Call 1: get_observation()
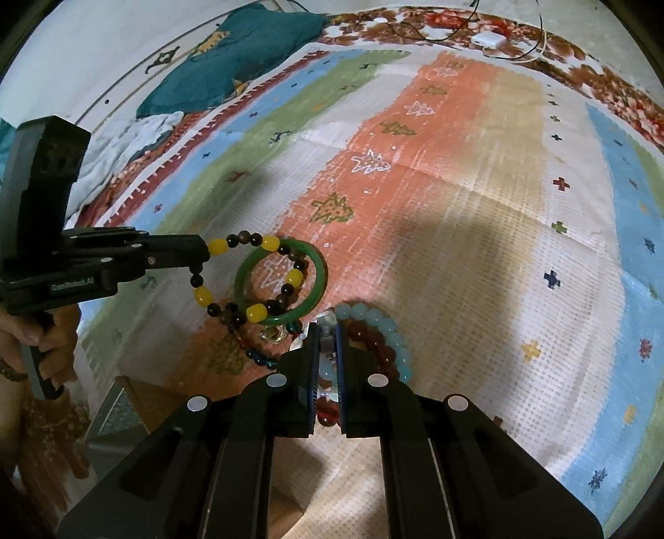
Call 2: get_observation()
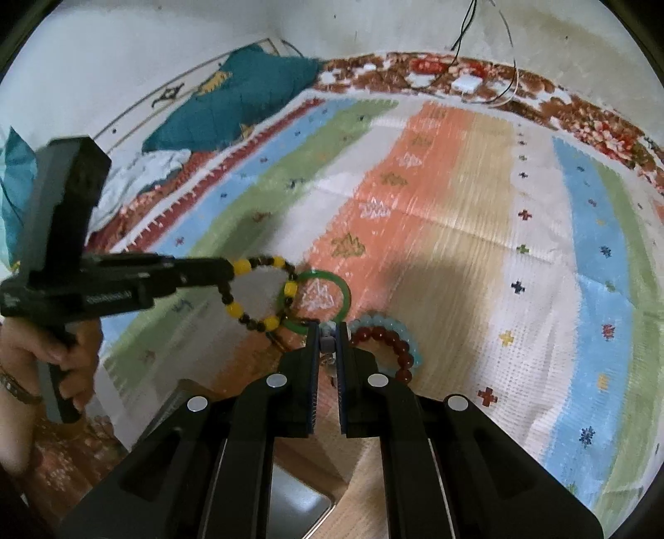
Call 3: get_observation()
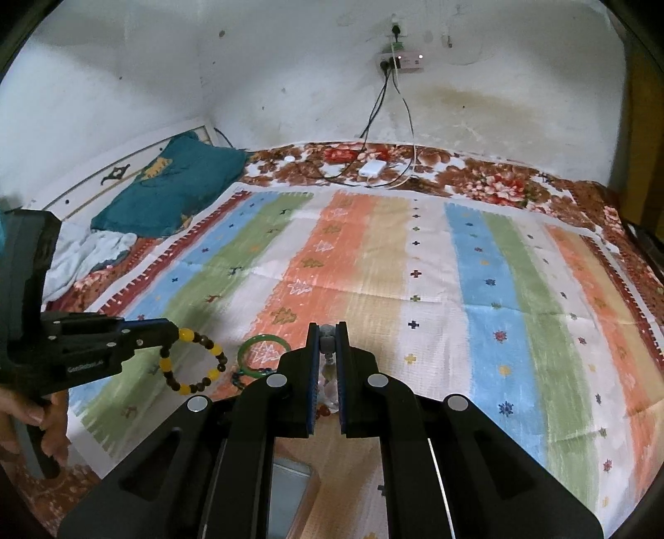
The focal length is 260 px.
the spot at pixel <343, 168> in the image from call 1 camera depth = 241 millimetres
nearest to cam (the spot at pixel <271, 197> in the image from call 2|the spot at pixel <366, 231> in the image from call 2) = The spot at pixel <366, 231> in the image from call 2
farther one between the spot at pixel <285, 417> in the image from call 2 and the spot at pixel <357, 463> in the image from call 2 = The spot at pixel <357, 463> in the image from call 2
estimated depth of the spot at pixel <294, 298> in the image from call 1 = 189 millimetres
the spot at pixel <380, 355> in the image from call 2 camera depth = 210 millimetres
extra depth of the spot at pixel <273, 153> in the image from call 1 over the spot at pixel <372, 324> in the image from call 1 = 123 millimetres
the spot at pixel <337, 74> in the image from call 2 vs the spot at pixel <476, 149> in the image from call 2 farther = The spot at pixel <337, 74> in the image from call 2
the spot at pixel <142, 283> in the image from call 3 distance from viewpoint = 459 millimetres
